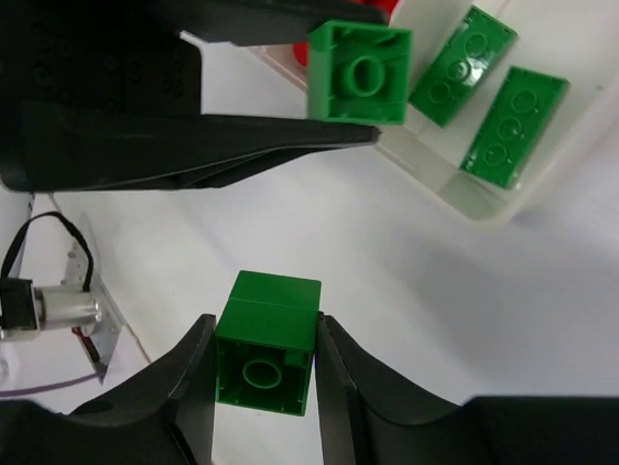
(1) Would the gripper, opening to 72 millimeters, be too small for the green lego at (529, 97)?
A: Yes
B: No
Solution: B: No
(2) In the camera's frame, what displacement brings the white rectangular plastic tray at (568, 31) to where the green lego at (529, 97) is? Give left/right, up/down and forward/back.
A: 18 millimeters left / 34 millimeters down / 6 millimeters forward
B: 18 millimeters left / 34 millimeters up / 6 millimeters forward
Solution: A: 18 millimeters left / 34 millimeters down / 6 millimeters forward
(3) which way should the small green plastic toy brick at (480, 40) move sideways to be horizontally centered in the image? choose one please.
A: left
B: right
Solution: A: left
